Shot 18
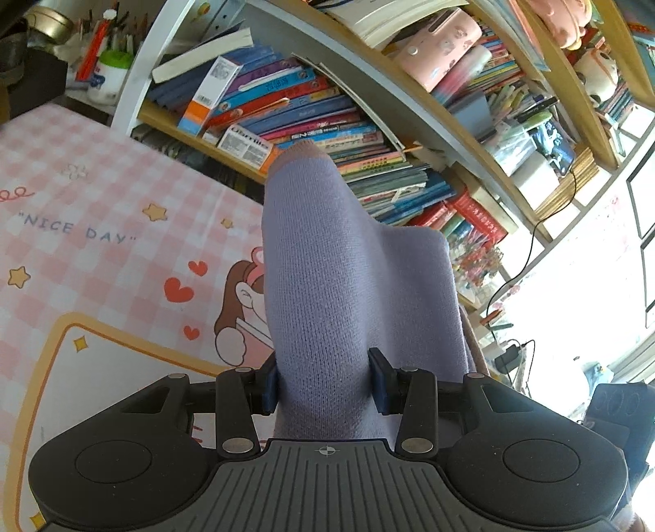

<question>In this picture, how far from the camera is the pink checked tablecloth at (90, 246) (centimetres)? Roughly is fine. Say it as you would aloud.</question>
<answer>twenty-five centimetres</answer>
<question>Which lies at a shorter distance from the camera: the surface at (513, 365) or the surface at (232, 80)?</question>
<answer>the surface at (232, 80)</answer>
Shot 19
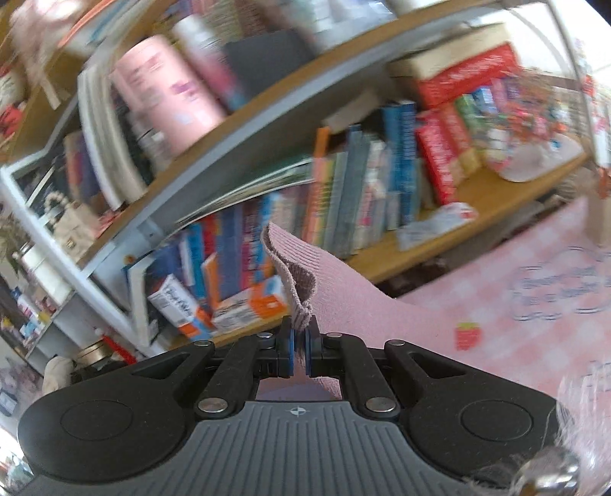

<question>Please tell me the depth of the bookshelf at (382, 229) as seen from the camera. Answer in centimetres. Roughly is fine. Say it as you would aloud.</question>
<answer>forty-four centimetres</answer>
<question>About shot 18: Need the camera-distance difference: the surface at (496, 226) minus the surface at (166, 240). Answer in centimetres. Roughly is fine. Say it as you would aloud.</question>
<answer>thirty-seven centimetres</answer>
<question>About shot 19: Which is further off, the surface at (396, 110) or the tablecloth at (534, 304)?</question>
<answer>the surface at (396, 110)</answer>
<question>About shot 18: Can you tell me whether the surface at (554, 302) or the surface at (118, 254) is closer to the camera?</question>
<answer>the surface at (118, 254)</answer>
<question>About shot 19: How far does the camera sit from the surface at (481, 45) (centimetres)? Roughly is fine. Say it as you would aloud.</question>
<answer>twenty-seven centimetres</answer>
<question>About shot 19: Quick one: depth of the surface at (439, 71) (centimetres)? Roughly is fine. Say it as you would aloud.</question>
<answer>thirty-one centimetres</answer>
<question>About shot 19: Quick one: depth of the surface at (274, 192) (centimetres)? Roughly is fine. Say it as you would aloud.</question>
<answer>forty-three centimetres</answer>
